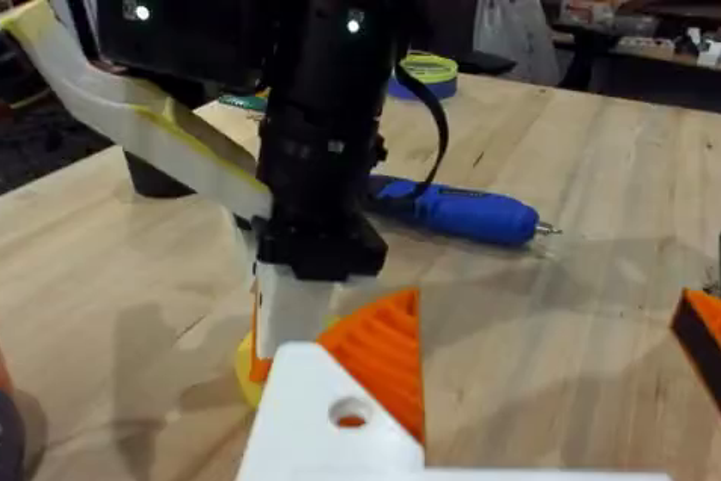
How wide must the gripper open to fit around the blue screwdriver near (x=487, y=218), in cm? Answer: approximately 4.3 centimeters
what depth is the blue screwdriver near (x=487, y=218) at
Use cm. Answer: approximately 50.9 centimeters
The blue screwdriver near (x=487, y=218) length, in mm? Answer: approximately 195 millimeters
